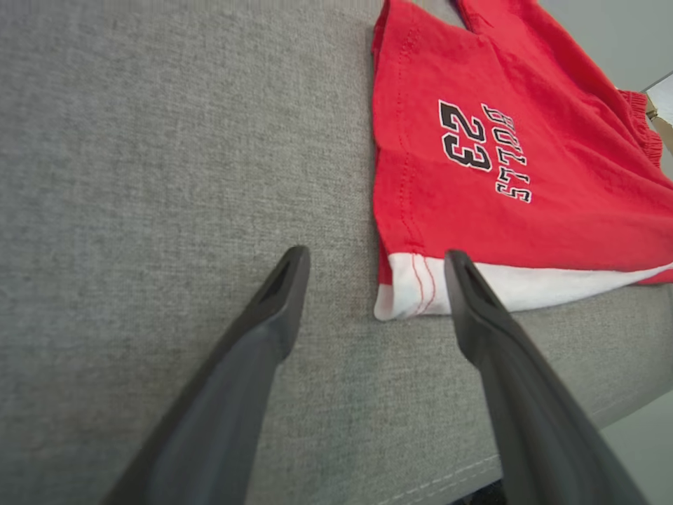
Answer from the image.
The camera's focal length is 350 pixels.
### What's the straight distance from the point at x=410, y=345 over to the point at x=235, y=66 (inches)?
Best guess: 4in.

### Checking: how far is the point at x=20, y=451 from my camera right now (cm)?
Its depth is about 7cm.

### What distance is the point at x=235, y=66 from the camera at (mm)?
Around 115mm.

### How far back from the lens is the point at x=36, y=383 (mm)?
The depth is 74mm.

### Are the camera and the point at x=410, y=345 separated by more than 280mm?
No.

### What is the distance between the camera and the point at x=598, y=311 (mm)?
It's 186mm away.

